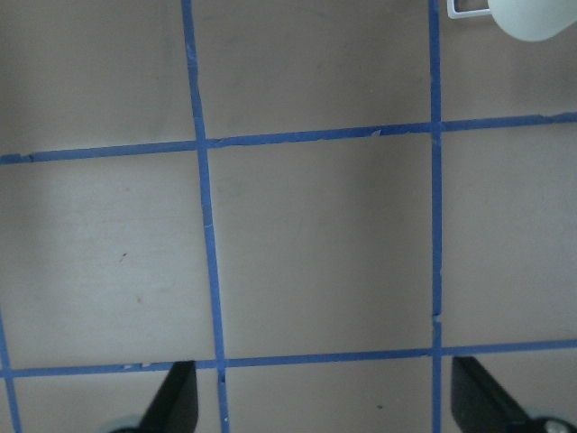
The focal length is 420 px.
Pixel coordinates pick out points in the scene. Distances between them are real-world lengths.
Prompt: How far off is the point at x=431, y=354 from the point at x=474, y=69? A rough figure will do.
Response: They're about 12 inches apart.

Prompt: How far off is the point at x=440, y=361 from the point at x=93, y=288? A rough figure will do.
Response: They're about 15 inches apart.

Prompt: How far off is the point at x=369, y=20 from the point at x=45, y=180? A rough figure will do.
Response: They're about 14 inches apart.

Prompt: Estimate the camera's range to the point at x=93, y=288. A rough figure will do.
Response: Close to 18 inches.

Prompt: How far is the point at x=83, y=282 from where the picture was taken? A rough figure will do.
Response: I'd say 18 inches.

Prompt: What depth does the camera see the point at x=45, y=180 at? A rough figure will do.
Response: Roughly 17 inches from the viewpoint.

Prompt: What depth would a depth sensor at the camera report for the point at x=369, y=20? A rough figure will do.
Response: It's roughly 16 inches from the lens.

Prompt: What distance separates the point at x=474, y=69 from the camera? A rough figure will do.
Response: Depth: 16 inches.

